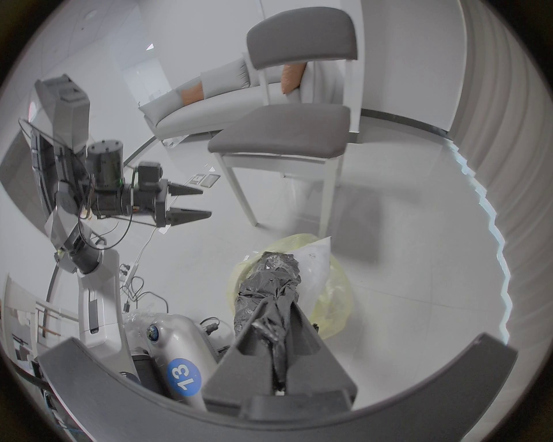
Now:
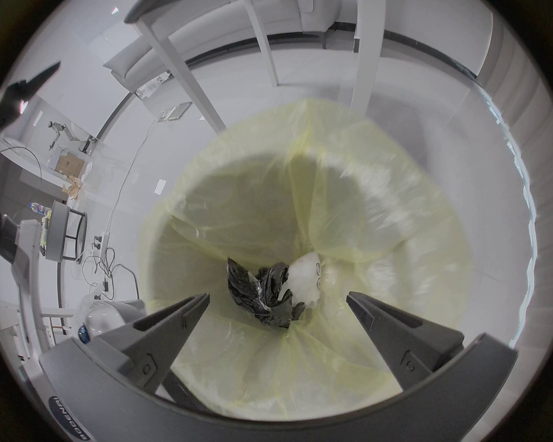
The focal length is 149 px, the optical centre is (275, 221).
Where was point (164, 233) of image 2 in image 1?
[244, 276]
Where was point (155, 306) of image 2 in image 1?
[238, 303]
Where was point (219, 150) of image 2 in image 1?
[268, 249]
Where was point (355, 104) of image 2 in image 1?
[322, 219]
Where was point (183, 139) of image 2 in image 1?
[215, 207]
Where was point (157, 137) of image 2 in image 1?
[191, 198]
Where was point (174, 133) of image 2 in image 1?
[207, 199]
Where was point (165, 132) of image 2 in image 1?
[198, 196]
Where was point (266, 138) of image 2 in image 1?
[284, 249]
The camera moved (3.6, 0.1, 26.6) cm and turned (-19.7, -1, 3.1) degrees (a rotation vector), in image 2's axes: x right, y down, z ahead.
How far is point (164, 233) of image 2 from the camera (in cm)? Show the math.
In image 1: (244, 276)
Lens distortion: too large to triangulate
Estimated depth ≈ 12.0 cm
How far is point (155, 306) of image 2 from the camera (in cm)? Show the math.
In image 1: (238, 303)
Lens distortion: too large to triangulate
Estimated depth ≈ 10.1 cm
